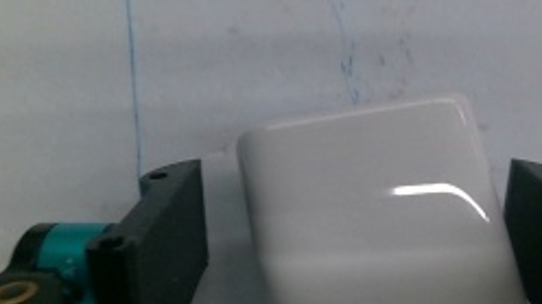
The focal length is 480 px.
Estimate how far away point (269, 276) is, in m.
0.081
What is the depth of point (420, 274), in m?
0.082
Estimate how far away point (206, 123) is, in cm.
11.4
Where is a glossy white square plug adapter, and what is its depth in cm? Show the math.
Location: (385, 248)
Endpoints: (261, 268), (501, 220)
Span in the image = √((501 − 261)² + (268 − 220)²) = 245 px
Physical span ≈ 4.2 cm
Distance from the camera = focal length × physical span / span in the image = 480 × 4.2 / 245 = 8.2 cm
